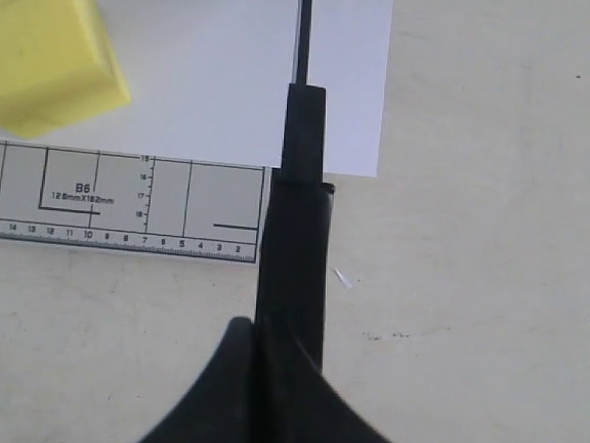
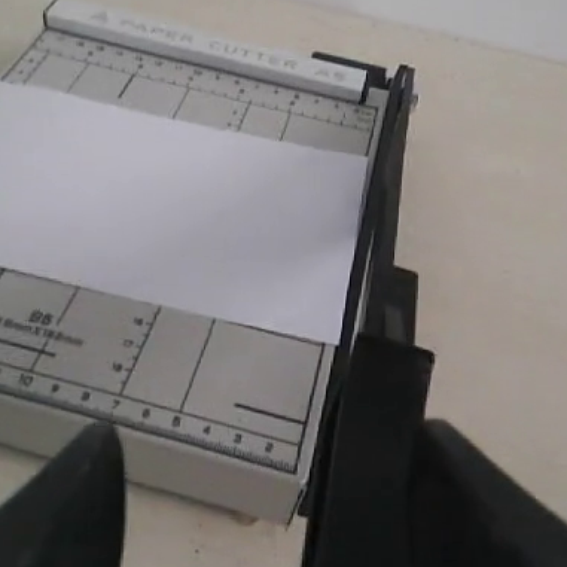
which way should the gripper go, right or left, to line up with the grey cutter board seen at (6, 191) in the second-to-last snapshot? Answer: left
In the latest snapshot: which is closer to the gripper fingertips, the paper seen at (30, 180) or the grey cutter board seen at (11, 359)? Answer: the grey cutter board
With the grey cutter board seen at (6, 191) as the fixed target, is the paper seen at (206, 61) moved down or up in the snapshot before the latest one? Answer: down
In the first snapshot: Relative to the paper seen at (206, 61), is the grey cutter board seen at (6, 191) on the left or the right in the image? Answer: left
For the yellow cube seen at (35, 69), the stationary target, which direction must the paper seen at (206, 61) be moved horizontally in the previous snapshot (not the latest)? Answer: left
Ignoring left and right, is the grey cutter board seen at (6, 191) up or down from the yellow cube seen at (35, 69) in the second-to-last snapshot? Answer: down
